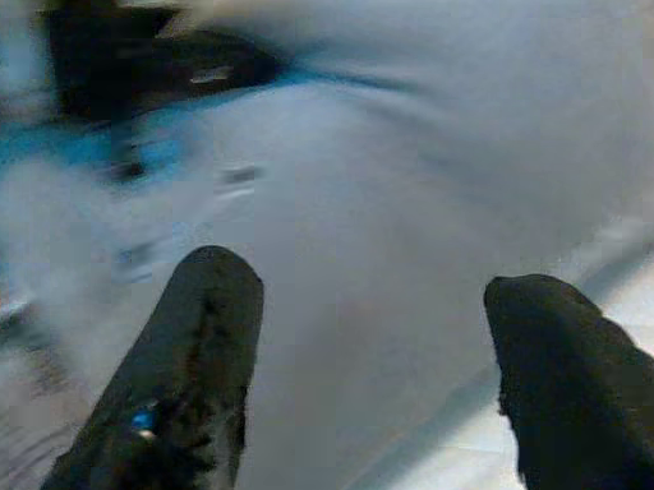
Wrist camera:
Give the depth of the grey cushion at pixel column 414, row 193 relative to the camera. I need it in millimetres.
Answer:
235
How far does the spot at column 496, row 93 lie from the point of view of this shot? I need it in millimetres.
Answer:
249
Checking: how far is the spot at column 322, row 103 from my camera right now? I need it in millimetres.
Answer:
229
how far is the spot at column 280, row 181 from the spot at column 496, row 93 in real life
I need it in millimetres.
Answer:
116
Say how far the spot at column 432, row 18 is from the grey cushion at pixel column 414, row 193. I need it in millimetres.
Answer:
87
